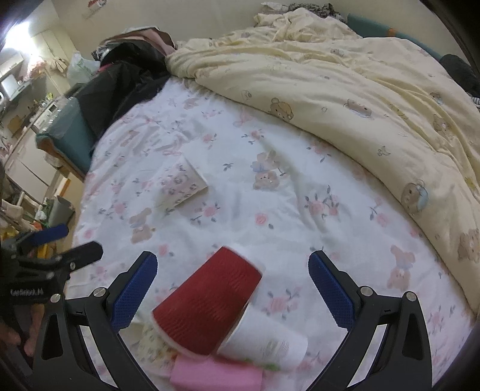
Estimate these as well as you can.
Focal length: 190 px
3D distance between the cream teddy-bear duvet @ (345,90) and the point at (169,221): 41.4cm
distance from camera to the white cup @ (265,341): 13.5cm
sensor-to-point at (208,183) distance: 32.1cm
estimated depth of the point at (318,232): 23.1cm
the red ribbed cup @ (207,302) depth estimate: 16.2cm
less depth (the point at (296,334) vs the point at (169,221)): the point at (296,334)
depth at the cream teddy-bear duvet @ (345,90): 26.4cm
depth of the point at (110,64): 60.8cm
